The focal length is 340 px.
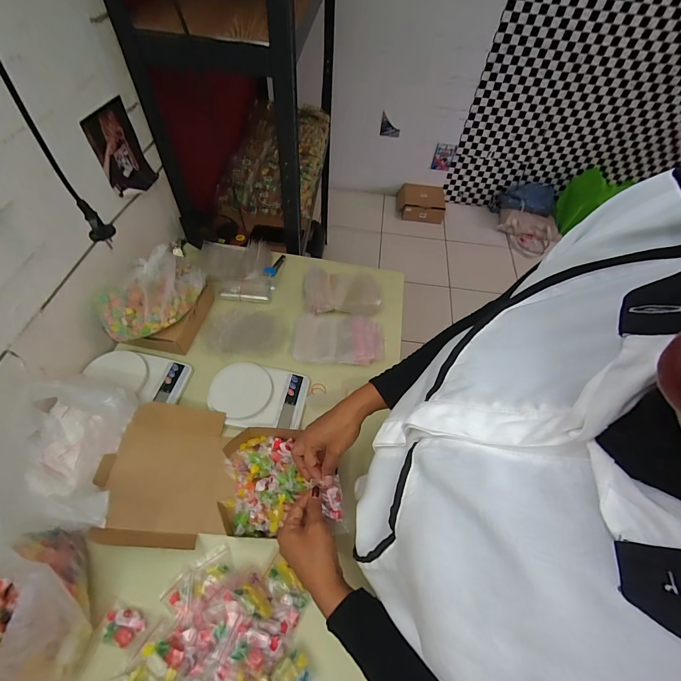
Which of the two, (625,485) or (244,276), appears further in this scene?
(244,276)

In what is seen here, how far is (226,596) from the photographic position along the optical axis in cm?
47.9

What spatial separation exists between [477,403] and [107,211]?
72.6cm

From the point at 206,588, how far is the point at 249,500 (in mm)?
126

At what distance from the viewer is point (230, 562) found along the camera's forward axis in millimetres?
526

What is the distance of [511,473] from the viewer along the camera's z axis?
214 millimetres

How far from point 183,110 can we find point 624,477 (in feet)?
3.20

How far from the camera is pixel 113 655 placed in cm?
45.9

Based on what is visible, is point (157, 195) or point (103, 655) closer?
point (103, 655)

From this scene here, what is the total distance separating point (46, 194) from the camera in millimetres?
524

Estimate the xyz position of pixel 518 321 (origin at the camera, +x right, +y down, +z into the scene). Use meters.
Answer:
(0.134, -0.015, 0.258)

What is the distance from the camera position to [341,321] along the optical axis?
77.9 cm

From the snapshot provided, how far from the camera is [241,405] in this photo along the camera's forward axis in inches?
25.14

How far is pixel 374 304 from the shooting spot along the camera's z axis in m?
0.80

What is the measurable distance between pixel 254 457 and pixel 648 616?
552mm

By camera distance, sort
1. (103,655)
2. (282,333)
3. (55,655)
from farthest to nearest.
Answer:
(282,333) > (103,655) > (55,655)

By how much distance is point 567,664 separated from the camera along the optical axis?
16.2 cm

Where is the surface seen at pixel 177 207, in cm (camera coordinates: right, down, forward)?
(-39.2, -32.0, 82.1)

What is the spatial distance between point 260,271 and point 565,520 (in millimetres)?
754

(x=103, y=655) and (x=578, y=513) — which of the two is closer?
(x=578, y=513)

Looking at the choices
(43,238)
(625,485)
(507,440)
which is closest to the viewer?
(625,485)

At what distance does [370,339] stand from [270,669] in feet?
1.83

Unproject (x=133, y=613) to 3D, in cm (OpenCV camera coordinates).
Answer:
(-29.4, 38.8, 48.4)
